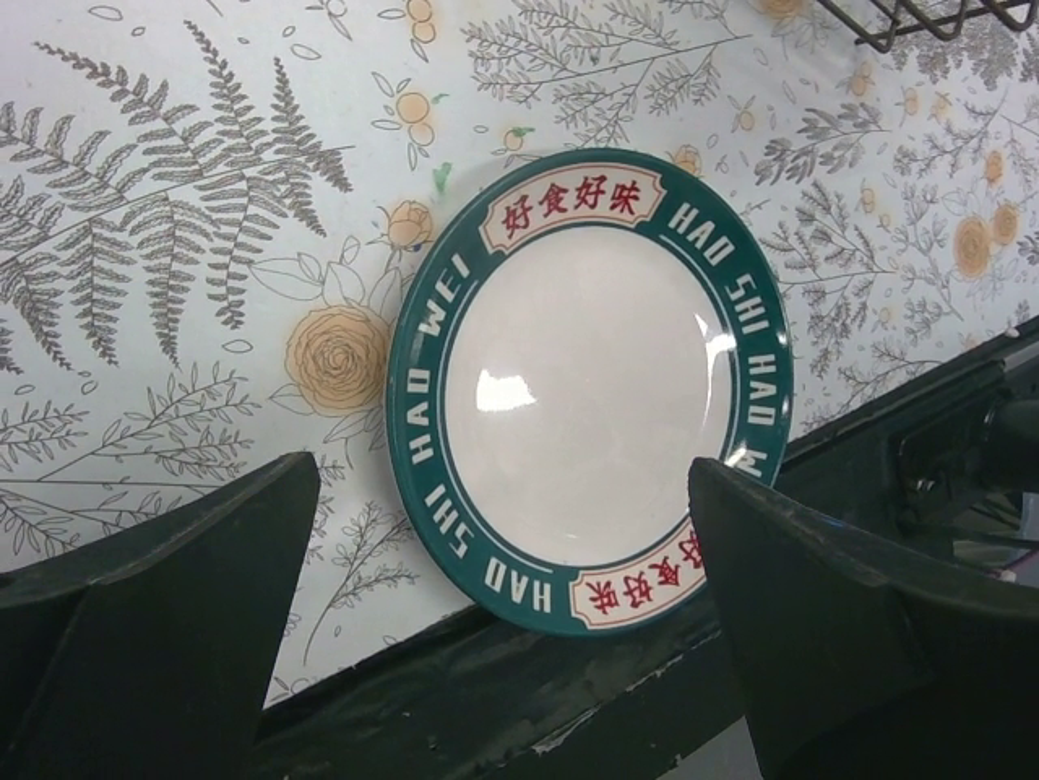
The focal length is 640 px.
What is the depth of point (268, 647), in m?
0.12
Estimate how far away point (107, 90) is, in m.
0.20
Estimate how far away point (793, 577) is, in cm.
9.6
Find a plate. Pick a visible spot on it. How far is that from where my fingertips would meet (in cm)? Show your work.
Where the fingertips would meet: at (500, 473), depth ≈ 14.9 cm
Plate: at (590, 340), depth ≈ 28.0 cm
Forward = object depth − fingertip depth = 28.0 − 14.9 = 13.1 cm
Right of the fingertips ≈ 3.8 cm
Down from the fingertips ≈ -4.2 cm
Distance = √(forward² + right² + down²) = √(13.1² + 3.8² + (-4.2)²) = 14.3 cm
